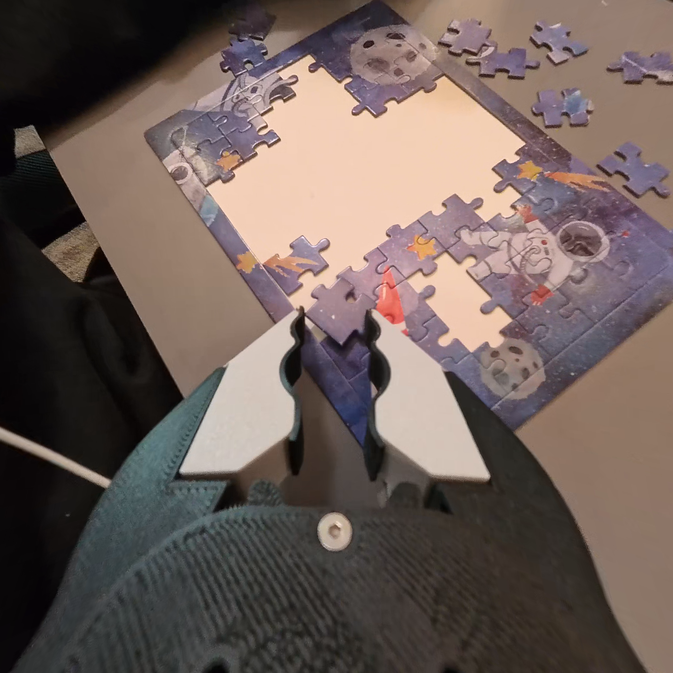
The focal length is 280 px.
Along the viewing direction, how far away is pixel <220, 663>? Give it in cm. 3.7 cm
I need the depth offset of the puzzle board seen at <364, 175> relative to pixel <232, 581>, please. Give it in cm. 14.5 cm
depth from camera for pixel <200, 425>
Give it in cm. 7.4 cm
